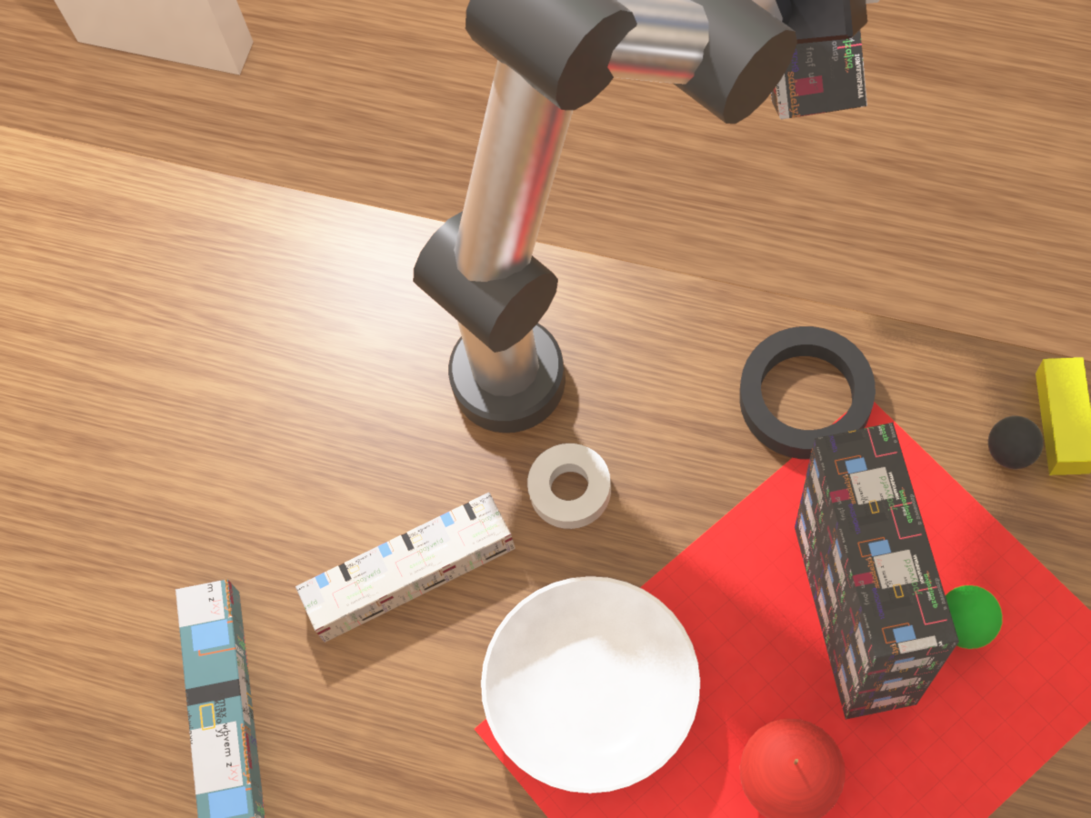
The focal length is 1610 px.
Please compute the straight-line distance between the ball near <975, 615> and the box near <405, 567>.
0.4 metres
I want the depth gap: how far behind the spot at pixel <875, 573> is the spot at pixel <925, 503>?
0.2 metres
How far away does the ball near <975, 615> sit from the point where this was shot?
1.2 metres
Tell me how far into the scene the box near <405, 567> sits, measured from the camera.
1.3 metres
